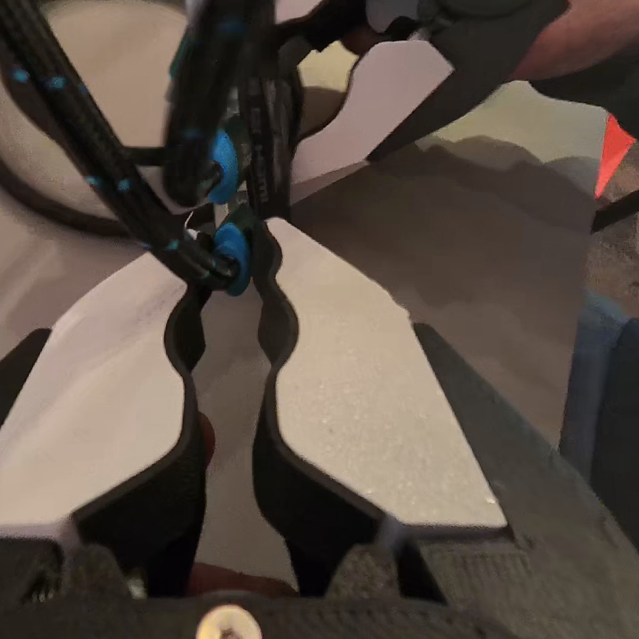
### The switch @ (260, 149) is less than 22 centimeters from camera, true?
Yes

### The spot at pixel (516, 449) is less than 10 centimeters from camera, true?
Yes

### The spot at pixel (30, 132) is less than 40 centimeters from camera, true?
Yes

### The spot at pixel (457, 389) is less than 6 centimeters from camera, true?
No

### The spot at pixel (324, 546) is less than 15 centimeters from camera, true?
Yes

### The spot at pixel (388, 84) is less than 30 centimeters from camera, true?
Yes

